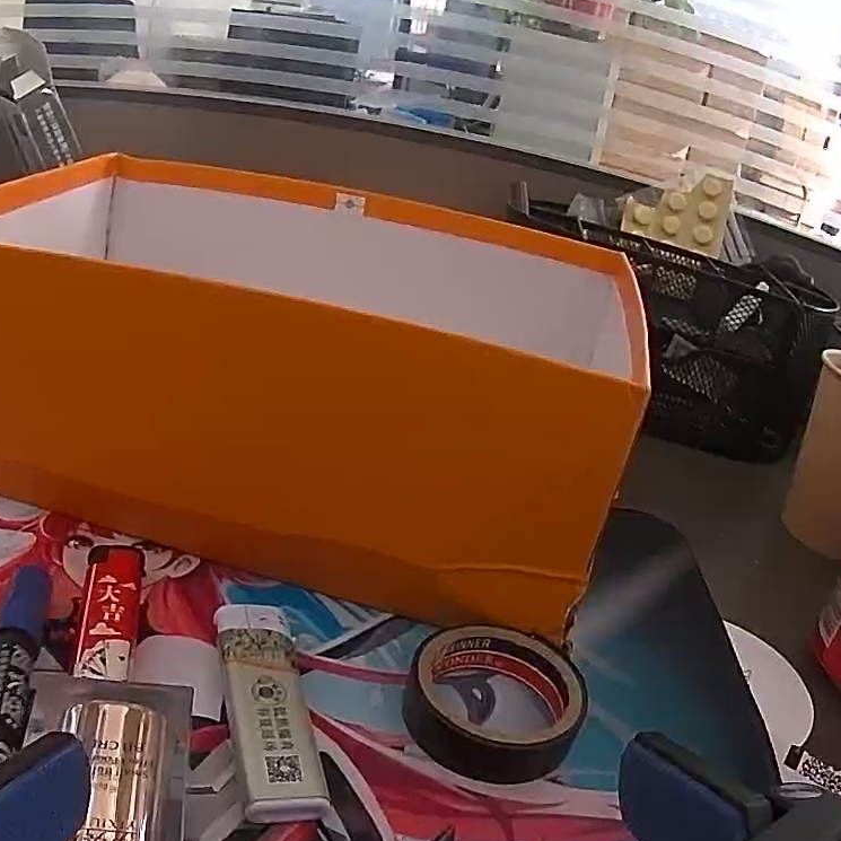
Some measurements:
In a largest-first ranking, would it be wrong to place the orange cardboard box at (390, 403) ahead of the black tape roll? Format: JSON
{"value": "no"}

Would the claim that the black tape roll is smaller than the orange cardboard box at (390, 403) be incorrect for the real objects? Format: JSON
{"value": "no"}

